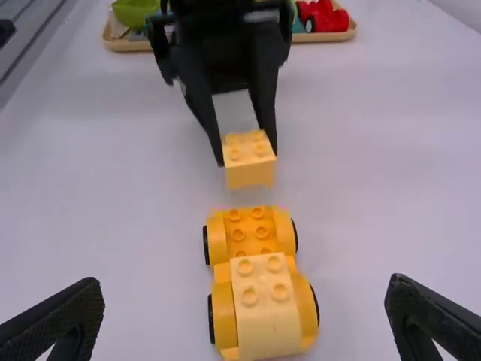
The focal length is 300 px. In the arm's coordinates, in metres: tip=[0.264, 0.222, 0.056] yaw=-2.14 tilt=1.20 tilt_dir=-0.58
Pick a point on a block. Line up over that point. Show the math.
Block: at (249, 157)
Where the gripper would land: (241, 345)
Offset right in the image: about 0.005 m
Offset up in the image: about 0.099 m
Image right, in the arm's axes = (cos(yaw), sin(yaw)) = (cos(-2.14), sin(-2.14)) = (-0.539, -0.842)
Image up, in the arm's axes = (-sin(yaw), cos(yaw)) = (0.842, -0.539)
Move = offset right * image right + offset up * image up = 0.005 * (-0.539, -0.842) + 0.099 * (0.842, -0.539) = (0.081, -0.058) m
Target = tip + move = (0.264, 0.222) + (0.081, -0.058) = (0.345, 0.164) m
Distance to move = sqrt(0.081^2 + (-0.058)^2) = 0.100 m
Lined up already (within 0.02 m)? 0.100 >= 0.02, so no
